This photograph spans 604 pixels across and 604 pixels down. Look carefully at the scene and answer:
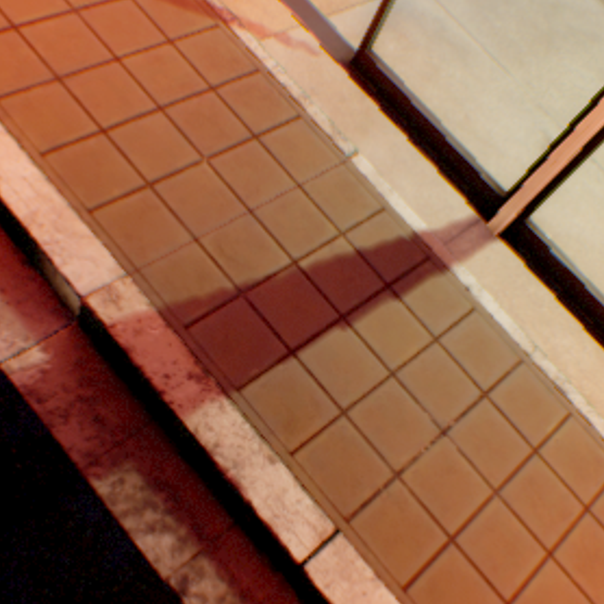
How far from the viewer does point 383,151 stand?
12.9ft

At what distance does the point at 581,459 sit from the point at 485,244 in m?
1.23

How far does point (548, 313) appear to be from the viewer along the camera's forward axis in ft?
12.2

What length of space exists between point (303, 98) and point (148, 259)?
1.42 m

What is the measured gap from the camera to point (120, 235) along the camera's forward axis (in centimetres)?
306

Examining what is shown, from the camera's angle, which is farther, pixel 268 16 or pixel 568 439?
pixel 268 16

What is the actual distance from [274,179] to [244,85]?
2.00 ft

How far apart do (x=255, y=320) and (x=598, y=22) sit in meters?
3.95

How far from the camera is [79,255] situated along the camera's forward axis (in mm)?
2935

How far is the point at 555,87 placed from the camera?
4819 mm

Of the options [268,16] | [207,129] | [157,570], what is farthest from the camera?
[268,16]

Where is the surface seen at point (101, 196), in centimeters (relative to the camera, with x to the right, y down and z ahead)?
(-89, -45, 313)

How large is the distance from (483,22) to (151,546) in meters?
4.02

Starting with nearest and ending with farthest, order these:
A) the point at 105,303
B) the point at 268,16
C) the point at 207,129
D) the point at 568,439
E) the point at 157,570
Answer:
1. the point at 157,570
2. the point at 105,303
3. the point at 568,439
4. the point at 207,129
5. the point at 268,16

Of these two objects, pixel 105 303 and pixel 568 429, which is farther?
pixel 568 429

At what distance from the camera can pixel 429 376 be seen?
323cm

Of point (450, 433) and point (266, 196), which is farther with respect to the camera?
point (266, 196)

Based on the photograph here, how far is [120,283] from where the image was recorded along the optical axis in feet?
9.62

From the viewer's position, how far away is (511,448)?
125 inches

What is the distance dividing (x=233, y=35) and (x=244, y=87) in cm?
38

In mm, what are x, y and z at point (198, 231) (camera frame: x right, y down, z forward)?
(-472, -303, 3215)

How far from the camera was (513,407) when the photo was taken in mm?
3311

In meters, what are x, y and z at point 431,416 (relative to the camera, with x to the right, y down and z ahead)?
(0.58, 0.53, 3.12)
